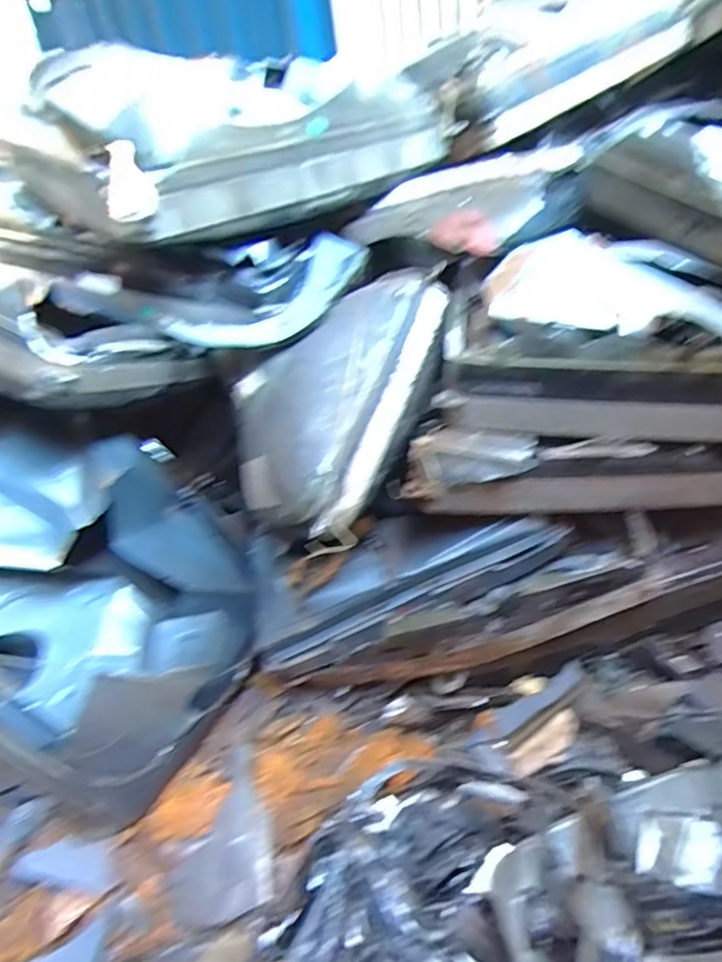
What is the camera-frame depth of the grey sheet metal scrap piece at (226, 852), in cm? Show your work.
Opposite edges: (251, 765), (174, 916)
Physical span across the line of sight ~ 18.0 cm
Span in pixels = sqrt((251 - 174)**2 + (916 - 765)**2) = 169 px
Focal length ~ 570 px
Distance = focal length * physical span / span in pixels = 570 * 18.0 / 169 = 60.7 cm
